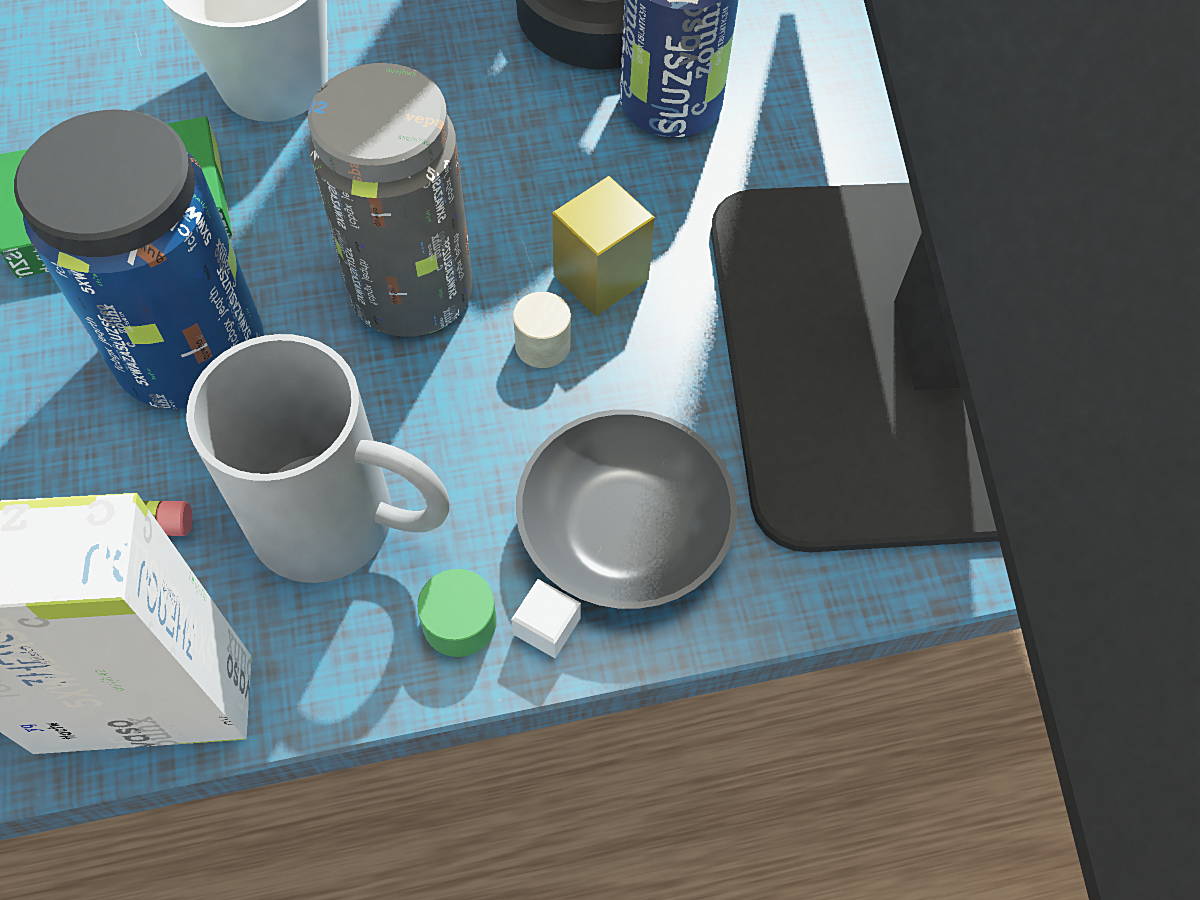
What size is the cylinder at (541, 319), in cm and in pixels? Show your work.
Real size ≈ 3.8 cm
Edge pixels: (540, 292), (544, 367)
Size in pixels = √((544 − 540)² + (367 − 292)²) = 75 px
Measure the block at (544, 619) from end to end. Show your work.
Real size ≈ 2.7 cm
Edge pixels: (530, 643), (561, 592)
Size in pixels = √((561 − 530)² + (643 − 592)²) = 60 px
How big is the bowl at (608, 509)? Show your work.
Real size ≈ 10.3 cm
Edge pixels: (516, 509), (736, 509)
Size in pixels = 736 − 516 = 220 px
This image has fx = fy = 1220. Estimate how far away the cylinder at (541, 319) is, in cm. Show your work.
Depth = focal length × real size ÷ size in pixels = 1220 × 3.8 ÷ 75 = 61.8 cm
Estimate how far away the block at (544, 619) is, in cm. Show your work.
Depth = focal length × real size ÷ size in pixels = 1220 × 2.7 ÷ 60 = 54.9 cm
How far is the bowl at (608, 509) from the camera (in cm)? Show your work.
Depth = focal length × real size ÷ size in pixels = 1220 × 10.3 ÷ 220 = 57.1 cm
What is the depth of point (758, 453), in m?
0.600
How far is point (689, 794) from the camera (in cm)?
112.3
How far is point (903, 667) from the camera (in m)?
1.185
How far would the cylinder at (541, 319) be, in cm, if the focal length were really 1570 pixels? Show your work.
Depth = focal length × real size ÷ size in pixels = 1570 × 3.8 ÷ 75 = 79.5 cm
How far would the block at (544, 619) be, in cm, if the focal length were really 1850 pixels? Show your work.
Depth = focal length × real size ÷ size in pixels = 1850 × 2.7 ÷ 60 = 83.2 cm
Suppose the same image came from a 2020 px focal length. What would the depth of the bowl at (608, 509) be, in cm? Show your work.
Depth = focal length × real size ÷ size in pixels = 2020 × 10.3 ÷ 220 = 94.6 cm
